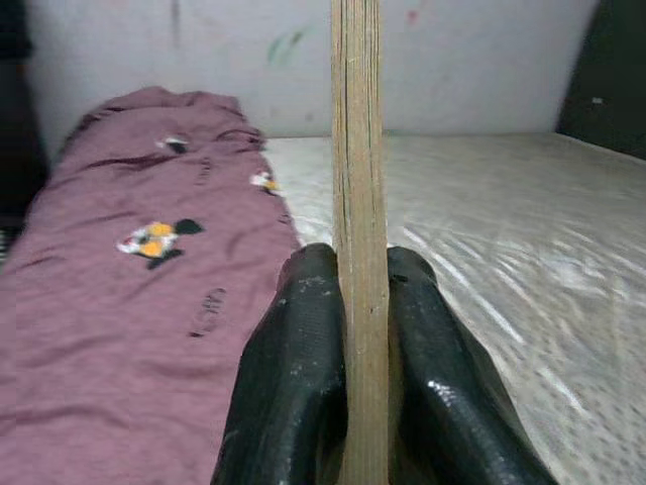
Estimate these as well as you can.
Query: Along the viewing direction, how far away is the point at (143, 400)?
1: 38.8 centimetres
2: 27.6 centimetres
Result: 1
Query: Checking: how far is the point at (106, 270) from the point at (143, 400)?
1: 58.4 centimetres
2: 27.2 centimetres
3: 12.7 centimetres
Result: 2
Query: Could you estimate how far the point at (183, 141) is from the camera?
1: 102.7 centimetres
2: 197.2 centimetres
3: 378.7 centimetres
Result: 1
